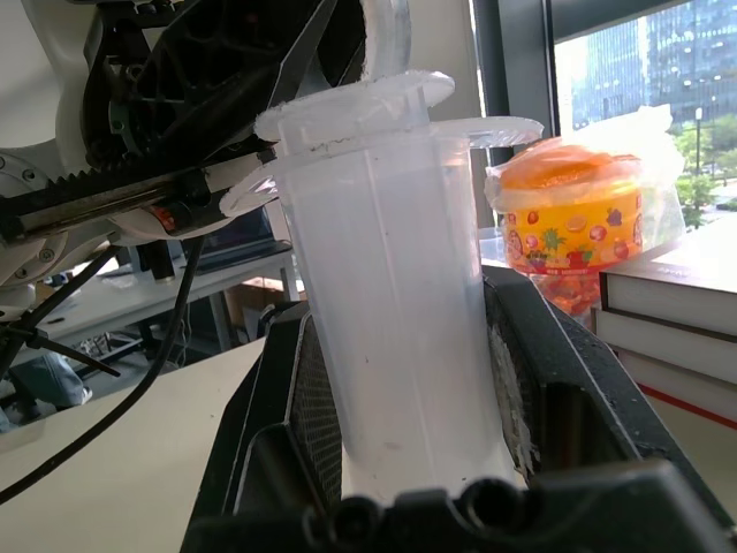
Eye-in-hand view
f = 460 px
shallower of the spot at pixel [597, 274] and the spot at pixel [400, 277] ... spot at pixel [400, 277]
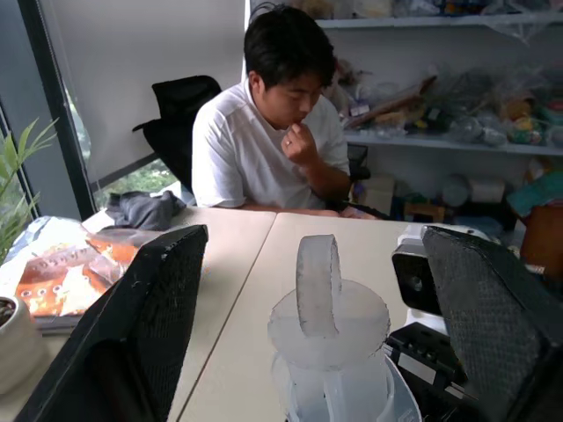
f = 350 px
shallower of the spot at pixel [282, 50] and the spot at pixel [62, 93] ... spot at pixel [282, 50]
